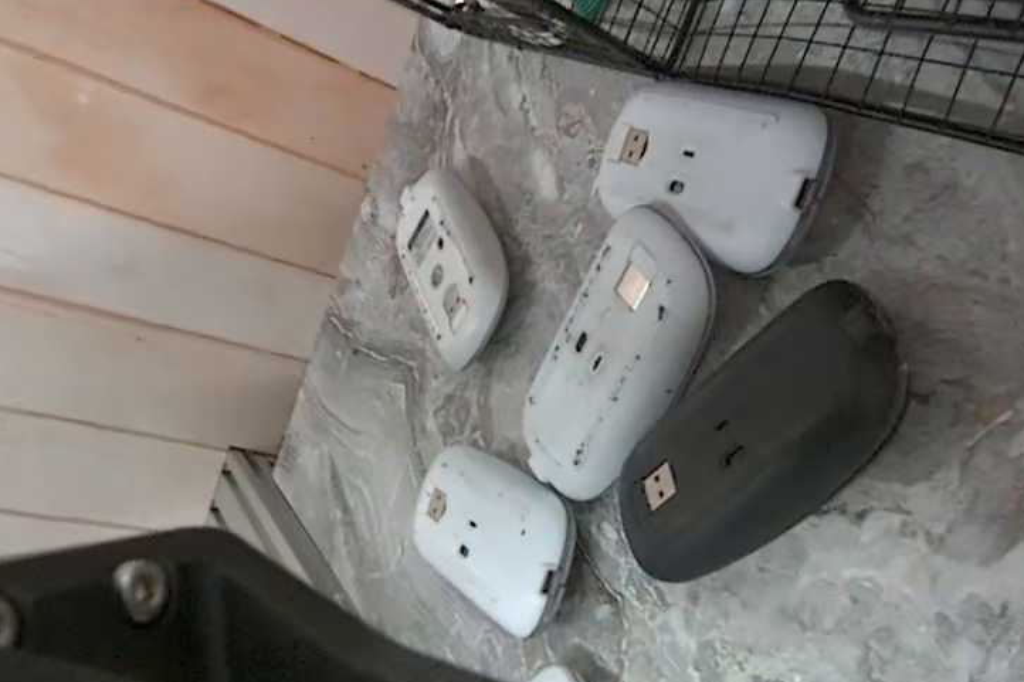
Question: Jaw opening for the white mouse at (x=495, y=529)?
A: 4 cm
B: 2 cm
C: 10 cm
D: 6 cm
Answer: D

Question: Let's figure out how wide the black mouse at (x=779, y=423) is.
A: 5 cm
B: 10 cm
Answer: A

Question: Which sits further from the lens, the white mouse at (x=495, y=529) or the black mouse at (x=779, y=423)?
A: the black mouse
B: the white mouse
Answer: B

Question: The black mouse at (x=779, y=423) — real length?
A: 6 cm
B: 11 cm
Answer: B

